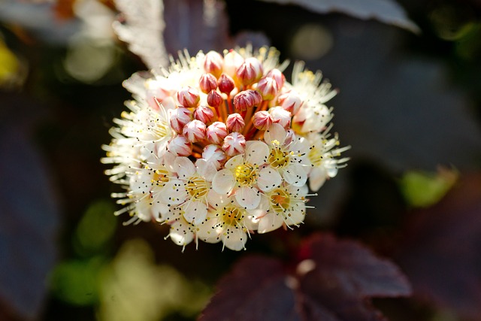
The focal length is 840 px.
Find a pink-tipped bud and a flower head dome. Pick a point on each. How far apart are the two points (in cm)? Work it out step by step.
Pink-tipped bud: at (246, 100), depth ~ 14.6 cm
Flower head dome: at (224, 146), depth ~ 14.2 cm
Difference in the image plane ~ 0.9 cm
Depth difference = 14.6 - 14.2 = 0.4 cm
Distance = sqrt(difference in the image plane**2 + depth difference**2) = sqrt(0.9**2 + 0.4**2) = 1.0 cm
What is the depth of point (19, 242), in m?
0.19
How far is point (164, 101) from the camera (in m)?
0.15
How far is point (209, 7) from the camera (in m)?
0.17
